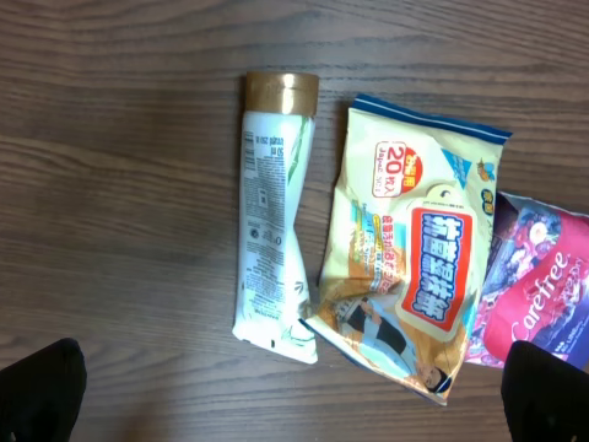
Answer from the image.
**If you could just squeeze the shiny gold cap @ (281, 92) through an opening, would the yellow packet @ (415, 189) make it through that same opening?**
no

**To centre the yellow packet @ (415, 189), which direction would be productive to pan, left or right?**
right

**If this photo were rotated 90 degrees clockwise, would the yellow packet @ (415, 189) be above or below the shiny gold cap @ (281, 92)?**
below

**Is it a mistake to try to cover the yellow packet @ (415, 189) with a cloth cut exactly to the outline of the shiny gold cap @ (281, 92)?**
yes

